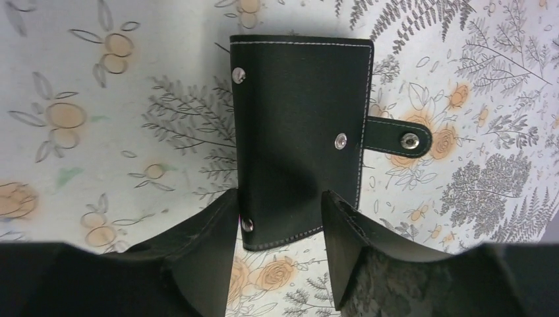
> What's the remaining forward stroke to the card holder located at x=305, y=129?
roughly 2.1 centimetres
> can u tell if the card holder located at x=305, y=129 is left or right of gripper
right
